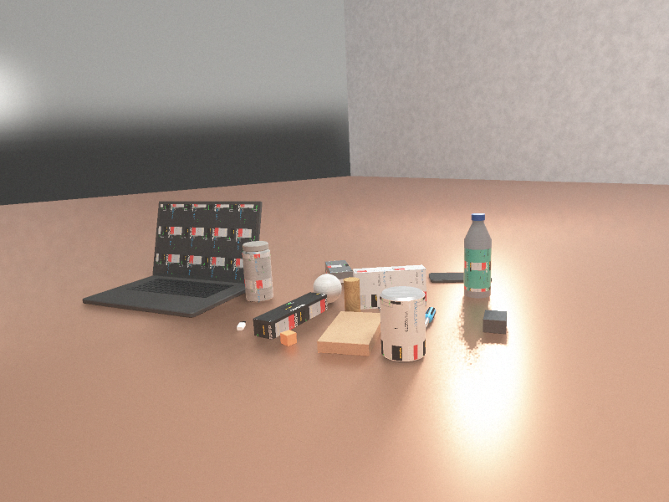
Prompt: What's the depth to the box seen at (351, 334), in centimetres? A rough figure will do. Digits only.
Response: 86

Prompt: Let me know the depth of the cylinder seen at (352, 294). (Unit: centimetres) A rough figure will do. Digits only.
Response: 98

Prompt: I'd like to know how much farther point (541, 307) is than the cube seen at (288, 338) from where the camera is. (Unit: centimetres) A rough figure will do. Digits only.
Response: 14

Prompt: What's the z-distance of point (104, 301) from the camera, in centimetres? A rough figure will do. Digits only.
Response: 116

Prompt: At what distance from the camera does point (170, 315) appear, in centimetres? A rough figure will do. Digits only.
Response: 108

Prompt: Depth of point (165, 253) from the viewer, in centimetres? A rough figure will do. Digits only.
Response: 139

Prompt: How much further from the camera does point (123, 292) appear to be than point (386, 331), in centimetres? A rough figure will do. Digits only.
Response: 46

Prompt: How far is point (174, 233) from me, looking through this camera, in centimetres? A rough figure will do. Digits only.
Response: 138

